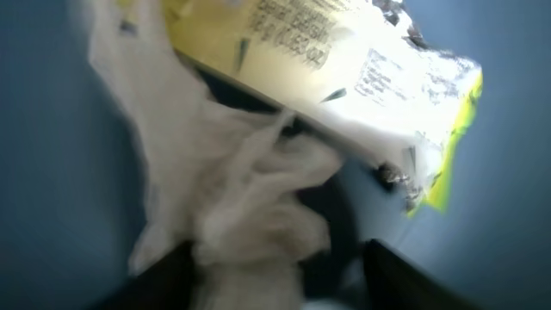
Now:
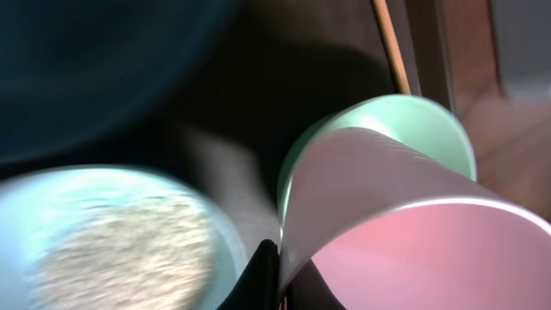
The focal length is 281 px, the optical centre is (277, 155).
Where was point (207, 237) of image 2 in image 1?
out of view
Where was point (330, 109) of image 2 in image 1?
out of view
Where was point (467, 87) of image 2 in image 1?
out of view
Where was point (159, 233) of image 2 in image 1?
out of view
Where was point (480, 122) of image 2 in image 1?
out of view
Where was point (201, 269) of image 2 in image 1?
out of view
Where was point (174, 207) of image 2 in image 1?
out of view
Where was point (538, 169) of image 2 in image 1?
out of view
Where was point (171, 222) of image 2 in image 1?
out of view
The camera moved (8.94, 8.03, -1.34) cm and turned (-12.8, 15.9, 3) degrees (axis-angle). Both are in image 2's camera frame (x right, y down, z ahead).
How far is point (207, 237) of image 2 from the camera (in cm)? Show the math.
Match in image 1: out of view, so can't triangulate
Depth by eye ~ 16.4 cm
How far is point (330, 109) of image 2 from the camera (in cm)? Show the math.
Match in image 1: out of view, so can't triangulate
Depth by eye ~ 17.6 cm
